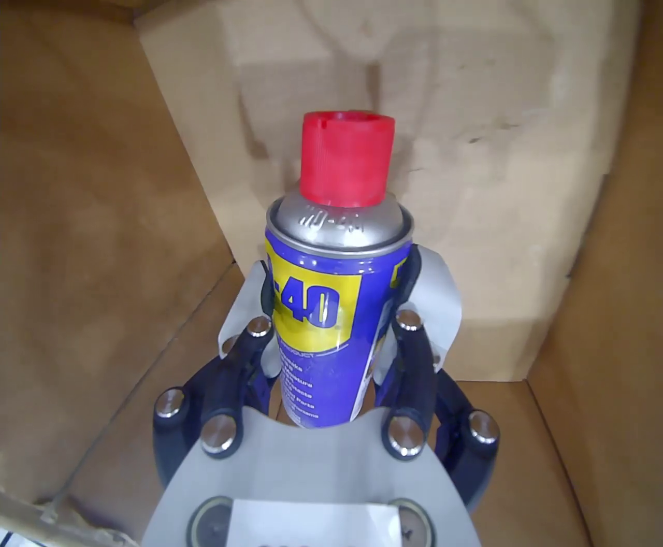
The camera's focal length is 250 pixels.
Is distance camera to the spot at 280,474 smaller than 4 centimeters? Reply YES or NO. NO
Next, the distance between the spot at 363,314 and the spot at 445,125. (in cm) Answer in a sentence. In the real scene, the spot at 363,314 and the spot at 445,125 are separated by 9.7 centimeters, point to point.
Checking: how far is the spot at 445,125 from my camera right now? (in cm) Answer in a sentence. In camera coordinates, the spot at 445,125 has a depth of 11.3 centimeters.
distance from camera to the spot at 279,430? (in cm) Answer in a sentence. Relative to the camera, the spot at 279,430 sits at a depth of 6.1 centimeters.
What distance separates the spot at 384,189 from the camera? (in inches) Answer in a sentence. The estimated depth of the spot at 384,189 from the camera is 3.7 inches.
